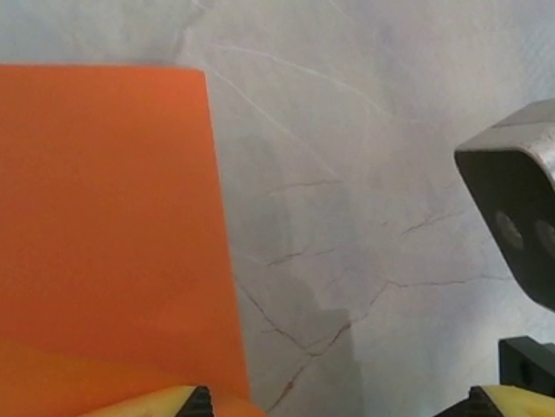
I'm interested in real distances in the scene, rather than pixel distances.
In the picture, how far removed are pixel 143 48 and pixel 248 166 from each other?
34 millimetres

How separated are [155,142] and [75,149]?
1.5cm

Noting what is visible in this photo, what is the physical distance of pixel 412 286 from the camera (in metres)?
0.176

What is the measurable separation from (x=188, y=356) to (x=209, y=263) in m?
0.019

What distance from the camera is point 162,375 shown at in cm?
10.9

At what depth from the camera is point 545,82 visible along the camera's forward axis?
24.7cm

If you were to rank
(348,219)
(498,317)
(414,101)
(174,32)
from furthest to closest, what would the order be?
(498,317)
(414,101)
(348,219)
(174,32)

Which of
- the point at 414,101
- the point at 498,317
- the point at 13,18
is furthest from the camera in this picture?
the point at 498,317

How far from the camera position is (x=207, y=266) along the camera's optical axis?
0.391 feet

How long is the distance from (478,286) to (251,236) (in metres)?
0.110

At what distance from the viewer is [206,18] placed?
124 mm

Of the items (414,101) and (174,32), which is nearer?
(174,32)

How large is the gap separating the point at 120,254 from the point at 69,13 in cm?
4.4

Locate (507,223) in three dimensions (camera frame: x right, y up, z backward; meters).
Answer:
(0.049, -0.003, -0.117)

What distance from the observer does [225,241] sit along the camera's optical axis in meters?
0.123

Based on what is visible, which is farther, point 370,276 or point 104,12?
point 370,276

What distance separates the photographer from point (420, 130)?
17.9 centimetres

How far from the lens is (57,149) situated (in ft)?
0.318

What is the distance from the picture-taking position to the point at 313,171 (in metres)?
0.146

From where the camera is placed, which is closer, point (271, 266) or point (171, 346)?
point (171, 346)

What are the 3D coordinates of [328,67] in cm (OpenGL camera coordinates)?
(1.4, 3.7, -15.0)

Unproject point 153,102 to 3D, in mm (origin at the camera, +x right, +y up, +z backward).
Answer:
(-23, 20, -111)

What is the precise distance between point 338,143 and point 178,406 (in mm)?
89
